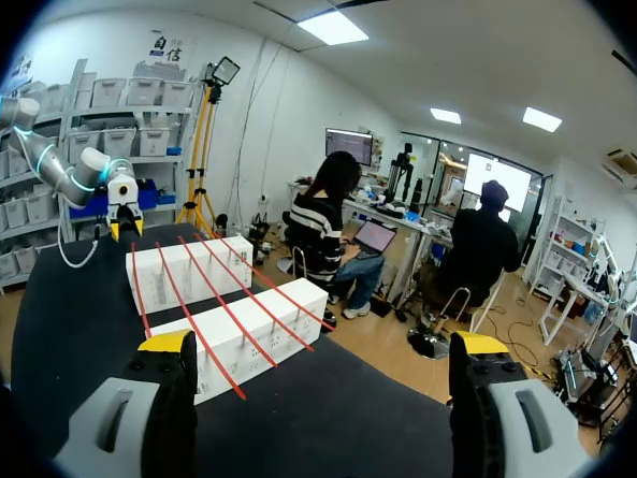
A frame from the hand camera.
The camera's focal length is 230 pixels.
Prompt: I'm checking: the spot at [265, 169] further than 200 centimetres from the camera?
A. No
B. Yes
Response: B. Yes

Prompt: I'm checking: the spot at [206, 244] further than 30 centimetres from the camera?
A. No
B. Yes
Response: B. Yes

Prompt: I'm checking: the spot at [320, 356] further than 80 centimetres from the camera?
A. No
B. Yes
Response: A. No

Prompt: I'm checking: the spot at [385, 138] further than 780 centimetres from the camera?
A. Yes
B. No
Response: B. No

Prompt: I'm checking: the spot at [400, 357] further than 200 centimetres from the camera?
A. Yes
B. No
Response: B. No

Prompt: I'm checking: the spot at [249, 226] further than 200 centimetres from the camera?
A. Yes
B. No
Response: A. Yes

